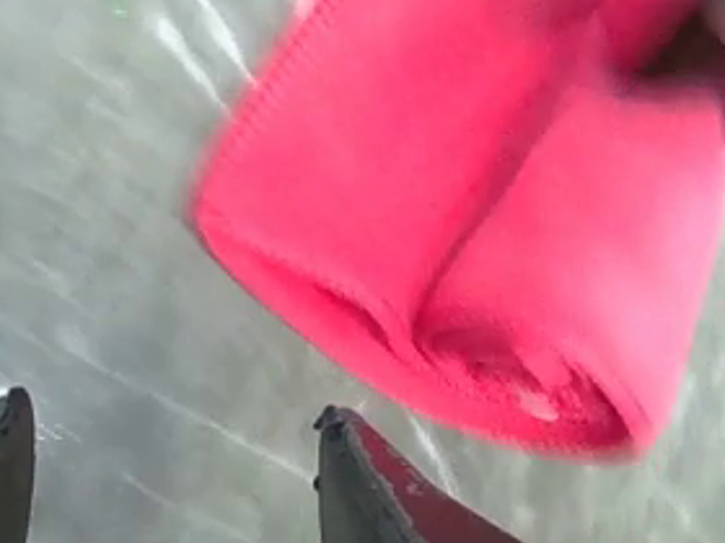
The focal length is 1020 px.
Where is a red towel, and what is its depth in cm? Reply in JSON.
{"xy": [454, 184], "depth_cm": 28.6}
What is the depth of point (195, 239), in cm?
26.5
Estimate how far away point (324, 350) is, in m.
0.285
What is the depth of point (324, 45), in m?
0.275
